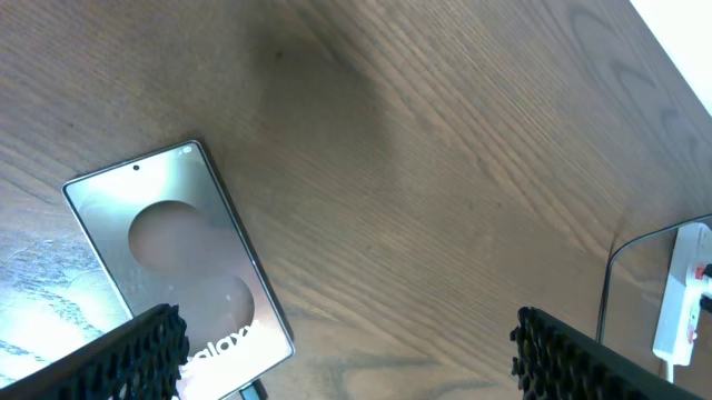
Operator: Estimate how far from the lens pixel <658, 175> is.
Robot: The depth is 51.5 centimetres.
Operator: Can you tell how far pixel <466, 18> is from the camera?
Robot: I'd say 34.3 centimetres.
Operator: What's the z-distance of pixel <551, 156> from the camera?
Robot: Approximately 40.2 centimetres.
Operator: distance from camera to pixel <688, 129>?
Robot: Looks like 55.9 centimetres.
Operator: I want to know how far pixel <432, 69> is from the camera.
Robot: Approximately 32.4 centimetres.
